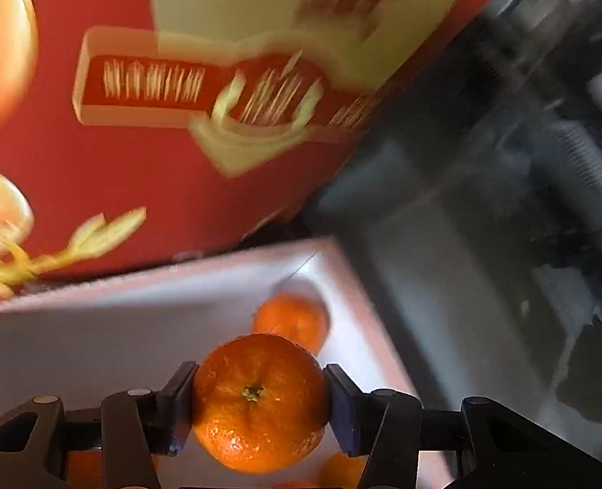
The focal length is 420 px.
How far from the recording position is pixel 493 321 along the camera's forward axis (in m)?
0.21

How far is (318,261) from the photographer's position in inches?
9.87

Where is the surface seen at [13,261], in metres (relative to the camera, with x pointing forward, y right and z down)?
(0.138, -0.111, 0.005)

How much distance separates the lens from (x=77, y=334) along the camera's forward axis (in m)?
0.17

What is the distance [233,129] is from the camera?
0.449 ft

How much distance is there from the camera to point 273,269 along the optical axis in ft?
0.77

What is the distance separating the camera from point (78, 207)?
133 millimetres

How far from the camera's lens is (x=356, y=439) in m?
0.10

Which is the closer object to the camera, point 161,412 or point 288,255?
point 161,412

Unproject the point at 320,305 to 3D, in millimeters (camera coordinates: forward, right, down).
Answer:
(253, 12, 36)

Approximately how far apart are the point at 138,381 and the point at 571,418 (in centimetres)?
23.8

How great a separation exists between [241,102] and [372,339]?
0.513ft

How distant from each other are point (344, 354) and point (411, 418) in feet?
0.55

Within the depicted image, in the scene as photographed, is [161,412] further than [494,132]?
No

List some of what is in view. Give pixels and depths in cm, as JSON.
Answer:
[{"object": "white box", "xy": [143, 316], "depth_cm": 19.7}, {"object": "tangerine", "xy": [259, 401], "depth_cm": 11.9}, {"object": "red printed carton", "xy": [154, 66], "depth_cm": 10.3}]

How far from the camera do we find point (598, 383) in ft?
0.61

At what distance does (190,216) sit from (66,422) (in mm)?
101

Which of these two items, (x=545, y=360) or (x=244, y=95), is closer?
(x=244, y=95)
